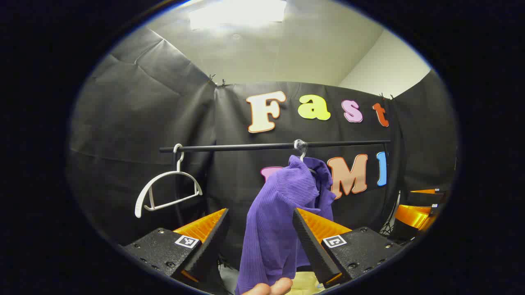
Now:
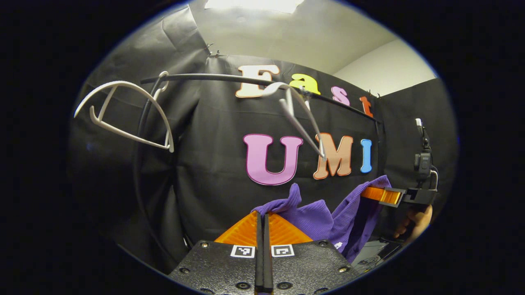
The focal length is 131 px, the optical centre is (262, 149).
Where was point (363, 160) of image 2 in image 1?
[380, 174]
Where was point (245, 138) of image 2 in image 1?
[262, 171]
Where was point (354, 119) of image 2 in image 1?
[368, 132]
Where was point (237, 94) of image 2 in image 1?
[249, 129]
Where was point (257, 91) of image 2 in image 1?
[267, 125]
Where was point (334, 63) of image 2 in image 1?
[341, 67]
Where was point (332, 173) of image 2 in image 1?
[346, 193]
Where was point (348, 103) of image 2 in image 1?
[360, 116]
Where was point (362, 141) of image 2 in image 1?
[378, 154]
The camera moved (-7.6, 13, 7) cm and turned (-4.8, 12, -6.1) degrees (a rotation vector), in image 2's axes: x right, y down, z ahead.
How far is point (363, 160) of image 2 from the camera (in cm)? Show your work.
In image 1: (380, 174)
Lens distortion: too large to triangulate
Depth by eye ≈ 73.9 cm
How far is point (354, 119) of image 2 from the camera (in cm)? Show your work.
In image 1: (368, 132)
Lens distortion: too large to triangulate
Depth by eye ≈ 78.2 cm
